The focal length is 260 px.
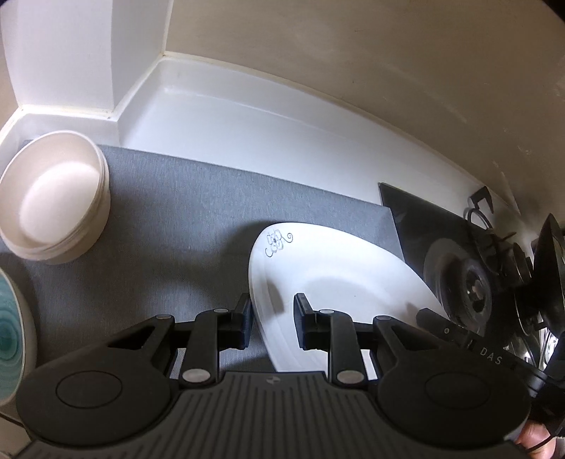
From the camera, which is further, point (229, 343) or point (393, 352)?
point (229, 343)

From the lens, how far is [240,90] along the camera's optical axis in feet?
1.06

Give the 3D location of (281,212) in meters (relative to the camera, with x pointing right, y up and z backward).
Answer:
(0.003, 0.026, -0.279)

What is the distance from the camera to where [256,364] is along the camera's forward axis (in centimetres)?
20.8

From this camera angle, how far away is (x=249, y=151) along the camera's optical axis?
1.017 feet

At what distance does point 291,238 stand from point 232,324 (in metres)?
0.10

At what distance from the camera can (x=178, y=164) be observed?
10.16 inches

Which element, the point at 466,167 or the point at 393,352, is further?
the point at 466,167

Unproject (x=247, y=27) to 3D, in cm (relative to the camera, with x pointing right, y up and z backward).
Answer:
(-3.8, 25.5, -24.5)

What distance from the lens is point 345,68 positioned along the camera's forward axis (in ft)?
0.96

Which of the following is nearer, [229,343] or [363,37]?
[229,343]

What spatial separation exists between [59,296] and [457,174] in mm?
641

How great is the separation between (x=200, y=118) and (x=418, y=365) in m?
0.34

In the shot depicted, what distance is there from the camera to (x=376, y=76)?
11.72 inches

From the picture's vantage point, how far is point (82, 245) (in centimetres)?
17.9

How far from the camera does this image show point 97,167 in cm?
18.4

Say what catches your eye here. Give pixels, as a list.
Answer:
- white plate (328, 279)

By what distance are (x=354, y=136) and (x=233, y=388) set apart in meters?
0.41
